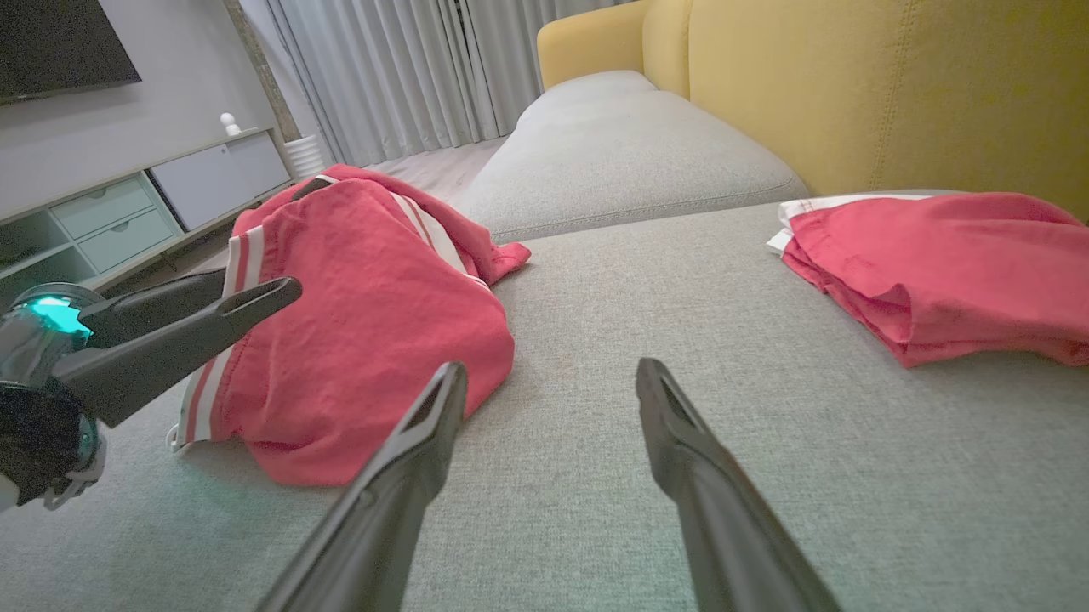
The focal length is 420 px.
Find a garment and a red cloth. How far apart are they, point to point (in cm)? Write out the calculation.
Garment: at (308, 389), depth ≈ 18.6 cm
Red cloth: at (955, 270), depth ≈ 19.1 cm
Gap across the image ≈ 30.6 cm
Depth gap = 19.1 - 18.6 = 0.5 cm
Total distance = sqrt(gap across the image^2 + depth gap^2) = sqrt(30.6^2 + 0.5^2) = 30.6 cm
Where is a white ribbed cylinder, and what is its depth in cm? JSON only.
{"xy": [304, 151], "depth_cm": 293.3}
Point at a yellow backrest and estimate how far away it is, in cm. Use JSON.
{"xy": [897, 94], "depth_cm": 43.6}
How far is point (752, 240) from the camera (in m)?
0.33
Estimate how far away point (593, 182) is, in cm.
61.4
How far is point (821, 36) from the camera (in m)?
0.52
